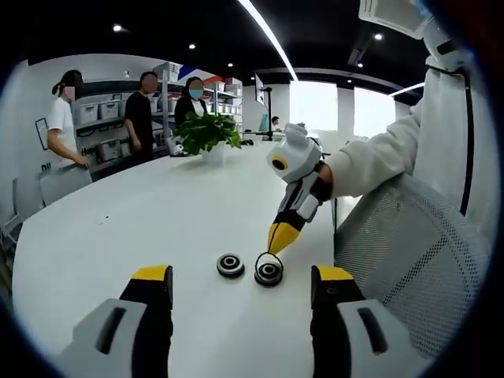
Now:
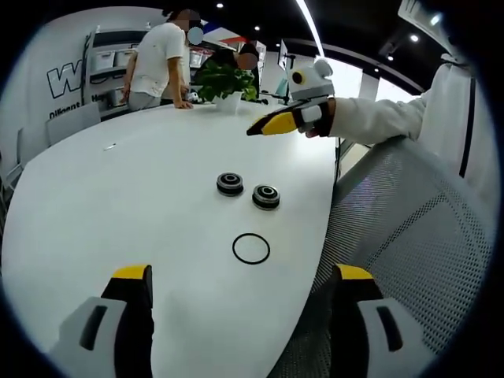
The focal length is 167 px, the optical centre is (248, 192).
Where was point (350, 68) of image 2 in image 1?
[324, 87]
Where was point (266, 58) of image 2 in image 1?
[244, 94]
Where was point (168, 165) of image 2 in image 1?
[165, 246]
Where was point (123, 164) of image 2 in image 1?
[119, 244]
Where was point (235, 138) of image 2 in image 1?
[227, 197]
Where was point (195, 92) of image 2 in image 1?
[180, 144]
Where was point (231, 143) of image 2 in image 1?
[223, 208]
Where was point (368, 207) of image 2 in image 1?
[369, 258]
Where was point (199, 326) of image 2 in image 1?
out of view
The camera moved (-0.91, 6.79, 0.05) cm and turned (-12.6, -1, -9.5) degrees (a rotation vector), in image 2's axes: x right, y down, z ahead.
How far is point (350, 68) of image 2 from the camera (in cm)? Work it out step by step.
Match in image 1: (324, 87)
Lens distortion: too large to triangulate
Depth by eye: about 335.6 cm
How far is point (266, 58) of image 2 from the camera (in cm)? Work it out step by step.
Match in image 1: (244, 94)
Lens distortion: too large to triangulate
Depth by eye: about 405.0 cm
